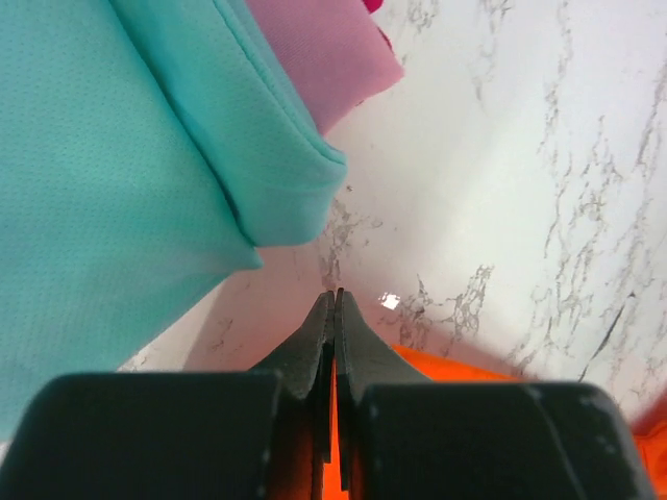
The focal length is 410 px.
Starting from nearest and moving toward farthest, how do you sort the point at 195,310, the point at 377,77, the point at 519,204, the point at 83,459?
the point at 83,459 < the point at 377,77 < the point at 195,310 < the point at 519,204

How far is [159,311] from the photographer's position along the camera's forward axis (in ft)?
0.378

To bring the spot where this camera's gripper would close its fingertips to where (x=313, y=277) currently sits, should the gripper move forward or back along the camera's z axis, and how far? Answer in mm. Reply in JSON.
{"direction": "forward", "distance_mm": 64}

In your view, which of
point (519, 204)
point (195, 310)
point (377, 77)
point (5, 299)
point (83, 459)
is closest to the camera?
point (83, 459)

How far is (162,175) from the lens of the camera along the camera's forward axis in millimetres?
102

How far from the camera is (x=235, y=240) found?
0.116 m

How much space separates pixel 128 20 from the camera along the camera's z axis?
0.091 m

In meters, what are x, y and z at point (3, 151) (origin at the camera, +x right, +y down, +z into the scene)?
(-0.071, -0.021, 0.086)

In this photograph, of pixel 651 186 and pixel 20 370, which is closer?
pixel 20 370

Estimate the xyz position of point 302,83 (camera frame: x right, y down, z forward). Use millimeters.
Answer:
(-10, -47, 114)

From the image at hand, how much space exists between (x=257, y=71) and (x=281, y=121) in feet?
0.040

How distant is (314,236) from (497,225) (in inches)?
6.75

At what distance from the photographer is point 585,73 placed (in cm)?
24.7

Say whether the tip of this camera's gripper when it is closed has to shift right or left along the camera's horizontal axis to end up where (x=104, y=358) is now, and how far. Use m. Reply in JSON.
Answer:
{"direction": "left", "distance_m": 0.061}

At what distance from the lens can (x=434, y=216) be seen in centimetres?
23.2

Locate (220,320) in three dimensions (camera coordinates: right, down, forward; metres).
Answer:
(-0.058, 0.034, 0.200)

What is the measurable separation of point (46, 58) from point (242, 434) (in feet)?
0.309

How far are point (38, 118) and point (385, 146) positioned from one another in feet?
0.500

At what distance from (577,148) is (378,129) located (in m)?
0.146

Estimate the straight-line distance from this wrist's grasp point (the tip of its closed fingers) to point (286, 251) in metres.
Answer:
0.062

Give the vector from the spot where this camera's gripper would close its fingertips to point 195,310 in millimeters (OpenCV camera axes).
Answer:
(-67, 10, 44)

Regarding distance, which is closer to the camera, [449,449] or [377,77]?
[449,449]

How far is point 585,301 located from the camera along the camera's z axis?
1.003ft

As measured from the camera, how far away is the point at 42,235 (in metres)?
0.093

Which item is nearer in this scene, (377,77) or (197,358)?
(377,77)

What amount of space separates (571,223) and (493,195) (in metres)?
0.076

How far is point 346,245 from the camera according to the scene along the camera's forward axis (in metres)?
0.215
